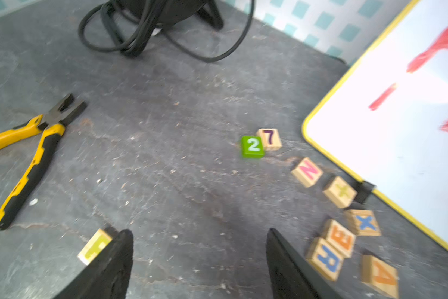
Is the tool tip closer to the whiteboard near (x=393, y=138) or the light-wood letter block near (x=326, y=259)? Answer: It's the light-wood letter block that's closer.
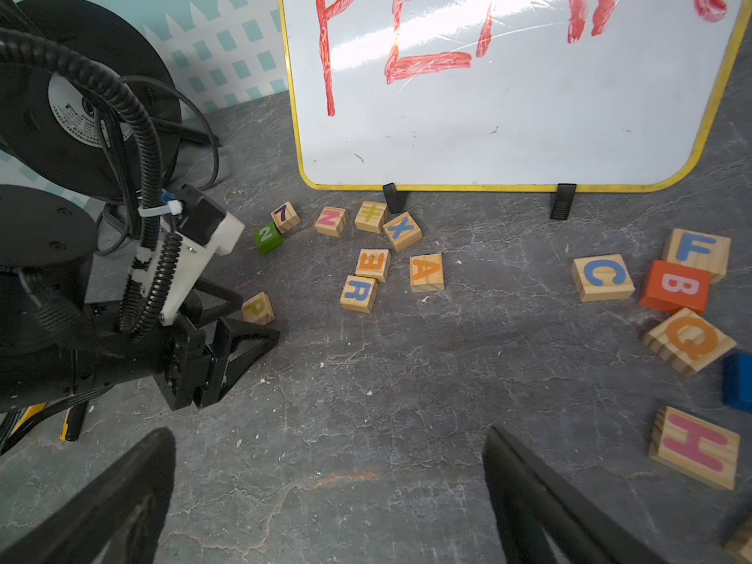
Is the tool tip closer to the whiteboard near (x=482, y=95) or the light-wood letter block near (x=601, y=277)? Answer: It's the light-wood letter block that's closer.
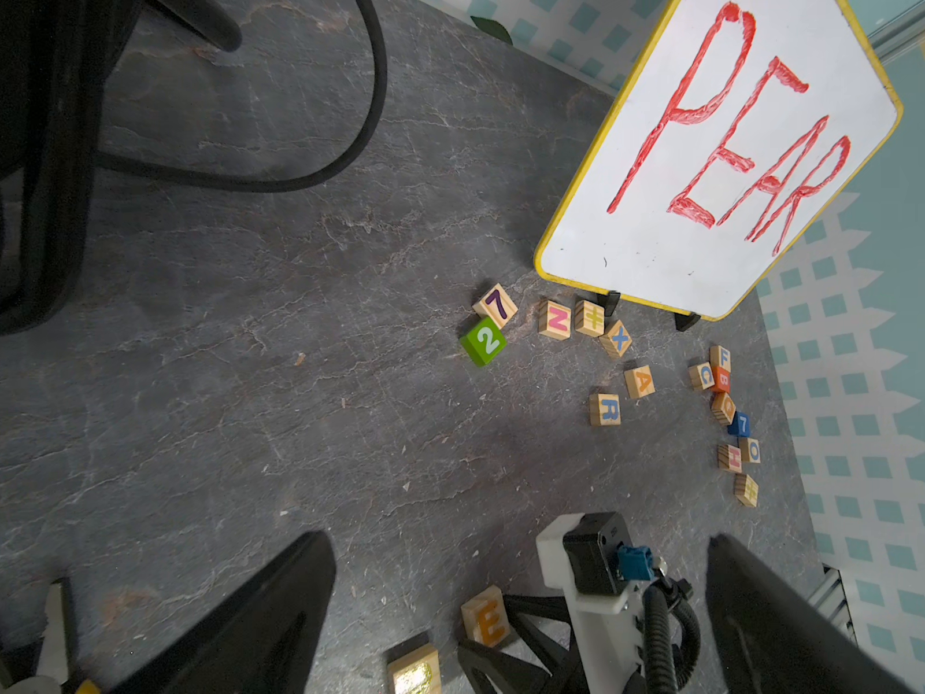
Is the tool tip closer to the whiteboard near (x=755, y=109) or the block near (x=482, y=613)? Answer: It's the block that's closer.
